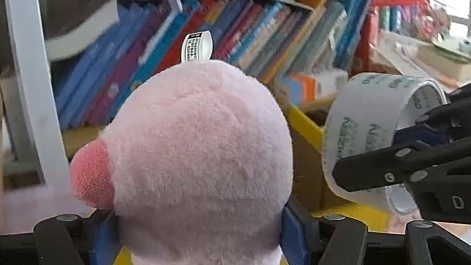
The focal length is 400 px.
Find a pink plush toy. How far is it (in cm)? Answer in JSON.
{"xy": [191, 164], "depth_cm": 11.5}
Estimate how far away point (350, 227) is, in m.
0.098
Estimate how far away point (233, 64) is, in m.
0.704
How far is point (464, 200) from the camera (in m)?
0.117
